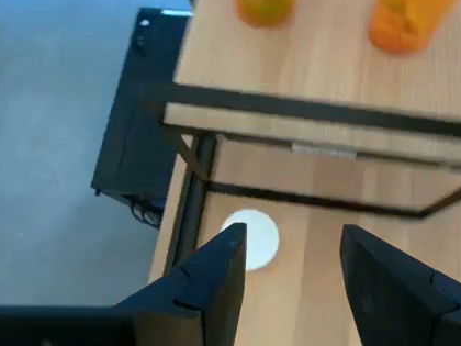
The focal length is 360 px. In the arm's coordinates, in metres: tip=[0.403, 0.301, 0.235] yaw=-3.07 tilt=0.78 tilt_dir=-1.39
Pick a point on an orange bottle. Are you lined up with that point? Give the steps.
Orange bottle: at (258, 12)
Spot straight below the gripper: (303, 306)
Offset right in the image ≈ -0.017 m
Offset up in the image ≈ 0.155 m
Image right, in the arm's axes = (cos(yaw), sin(yaw)) = (cos(-3.07), sin(-3.07)) = (-0.997, -0.072)
Image up, in the arm's axes = (-sin(yaw), cos(yaw)) = (0.072, -0.997)
Move = offset right * image right + offset up * image up = -0.017 * (-0.997, -0.072) + 0.155 * (0.072, -0.997) = (0.028, -0.153) m
Target = tip + move = (0.403, 0.301) + (0.028, -0.153) = (0.431, 0.148) m
Distance to move = sqrt(0.028^2 + (-0.153)^2) = 0.156 m
Lined up (within 0.02 m)? 0.156 >= 0.02, so no
